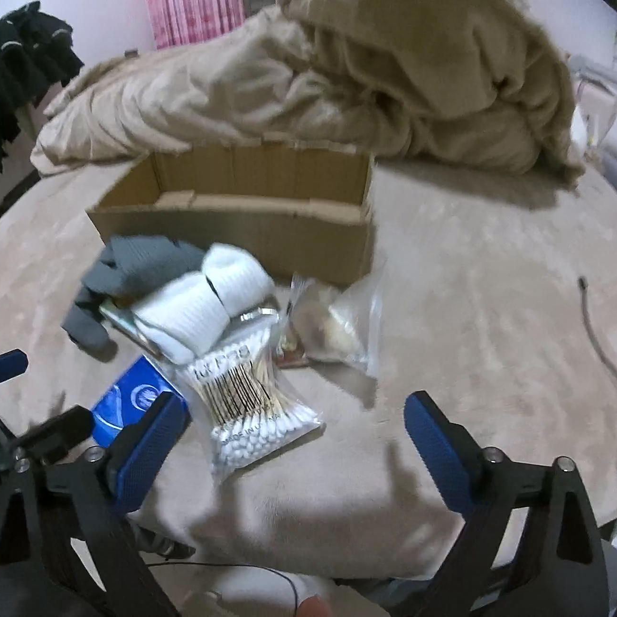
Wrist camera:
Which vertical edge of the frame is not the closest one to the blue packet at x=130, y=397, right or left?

Right

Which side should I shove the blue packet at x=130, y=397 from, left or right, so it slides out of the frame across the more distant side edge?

Left

